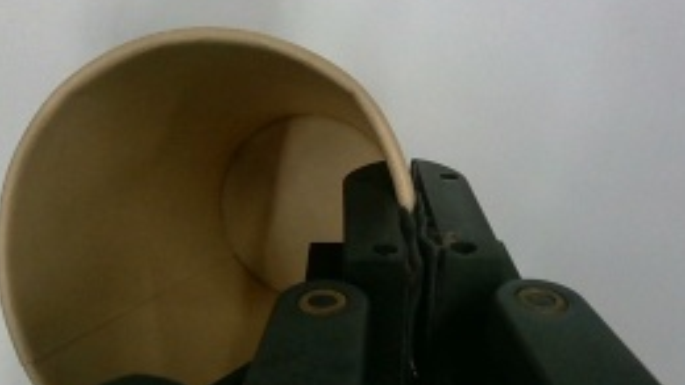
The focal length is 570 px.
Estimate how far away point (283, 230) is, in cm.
17.9
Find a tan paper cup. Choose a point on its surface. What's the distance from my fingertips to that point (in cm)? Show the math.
Where the fingertips would meet: pixel (394, 231), depth ≈ 11.4 cm
Tan paper cup: pixel (196, 143), depth ≈ 15.1 cm
Forward = object depth - fingertip depth = 15.1 - 11.4 = 3.7 cm
Right of the fingertips ≈ -4.9 cm
Down from the fingertips ≈ -2.0 cm
Total distance = √(forward² + right² + down²) = √(3.7² + (-4.9)² + (-2.0)²) = 6.5 cm
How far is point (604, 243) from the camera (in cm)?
17.5
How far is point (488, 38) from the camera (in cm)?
17.6
